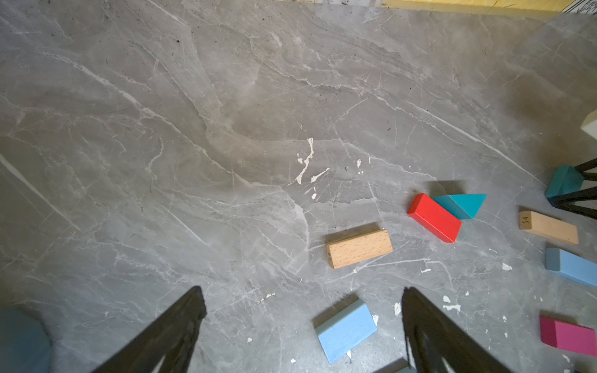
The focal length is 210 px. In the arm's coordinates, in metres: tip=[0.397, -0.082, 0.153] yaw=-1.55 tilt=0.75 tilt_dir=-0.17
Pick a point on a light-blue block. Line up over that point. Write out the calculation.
Light-blue block: at (349, 328)
Where the gripper would land: (278, 266)
Offset right in the image ≈ 0.074 m
Offset up in the image ≈ -0.057 m
Image right, in the arm's axes = (cos(yaw), sin(yaw)) = (cos(-1.55), sin(-1.55)) = (0.021, -1.000)
Image up, in the arm's axes = (-sin(yaw), cos(yaw)) = (1.000, 0.021)
Move = offset right × image right + offset up × image up = 0.074 × (0.021, -1.000) + (-0.057) × (1.000, 0.021) = (-0.055, -0.075) m
Target = tip + move = (0.397, -0.082) + (-0.055, -0.075) = (0.342, -0.157) m
Length of the move = √((-0.055)² + (-0.075)²) = 0.093 m
Lined up before the move (within 0.02 m)? 0.093 ≥ 0.02, so no
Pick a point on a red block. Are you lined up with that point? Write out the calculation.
Red block: at (426, 211)
Where the gripper would land: (278, 266)
Offset right in the image ≈ 0.181 m
Offset up in the image ≈ 0.057 m
Image right, in the arm's axes = (cos(yaw), sin(yaw)) = (cos(-1.55), sin(-1.55)) = (0.021, -1.000)
Image up, in the arm's axes = (-sin(yaw), cos(yaw)) = (1.000, 0.021)
Move = offset right × image right + offset up × image up = 0.181 × (0.021, -1.000) + 0.057 × (1.000, 0.021) = (0.061, -0.180) m
Target = tip + move = (0.397, -0.082) + (0.061, -0.180) = (0.458, -0.262) m
Length of the move = √(0.061² + (-0.180)²) = 0.190 m
Lined up (within 0.02 m)? 0.190 ≥ 0.02, so no
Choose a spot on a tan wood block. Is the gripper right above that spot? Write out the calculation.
Tan wood block: at (353, 250)
Where the gripper would land: (278, 266)
Offset right in the image ≈ 0.083 m
Offset up in the image ≈ 0.015 m
Image right, in the arm's axes = (cos(yaw), sin(yaw)) = (cos(-1.55), sin(-1.55)) = (0.021, -1.000)
Image up, in the arm's axes = (-sin(yaw), cos(yaw)) = (1.000, 0.021)
Move = offset right × image right + offset up × image up = 0.083 × (0.021, -1.000) + 0.015 × (1.000, 0.021) = (0.017, -0.083) m
Target = tip + move = (0.397, -0.082) + (0.017, -0.083) = (0.414, -0.165) m
Length of the move = √(0.017² + (-0.083)²) = 0.085 m
Lined up (within 0.02 m)? 0.085 ≥ 0.02, so no
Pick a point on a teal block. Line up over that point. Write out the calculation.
Teal block: at (463, 205)
Where the gripper would land: (278, 266)
Offset right in the image ≈ 0.221 m
Offset up in the image ≈ 0.063 m
Image right, in the arm's axes = (cos(yaw), sin(yaw)) = (cos(-1.55), sin(-1.55)) = (0.021, -1.000)
Image up, in the arm's axes = (-sin(yaw), cos(yaw)) = (1.000, 0.021)
Move = offset right × image right + offset up × image up = 0.221 × (0.021, -1.000) + 0.063 × (1.000, 0.021) = (0.068, -0.220) m
Target = tip + move = (0.397, -0.082) + (0.068, -0.220) = (0.465, -0.302) m
Length of the move = √(0.068² + (-0.220)²) = 0.230 m
Lined up before the move (within 0.02 m)? 0.230 ≥ 0.02, so no
